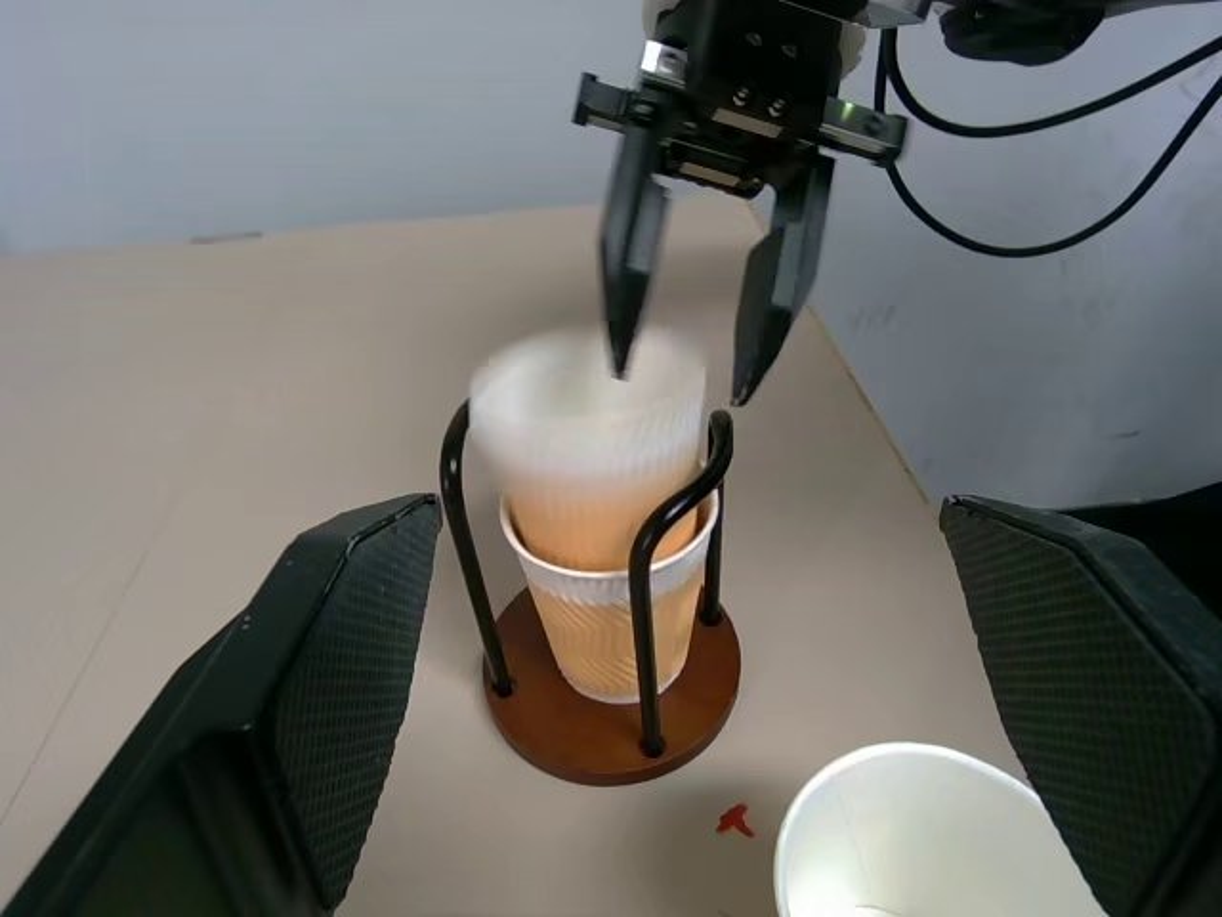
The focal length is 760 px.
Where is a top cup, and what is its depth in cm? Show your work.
Pixel: (587, 447)
Opposite edges: (482, 449), (699, 449)
Size in pixels = 699 − 482 = 217 px
Actual size ≈ 6.5 cm
Depth = focal length × actual size ÷ size in pixels = 760 × 6.5 ÷ 217 = 22.8 cm
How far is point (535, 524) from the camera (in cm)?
23.3
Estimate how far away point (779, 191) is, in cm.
22.9
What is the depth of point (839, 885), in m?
0.21
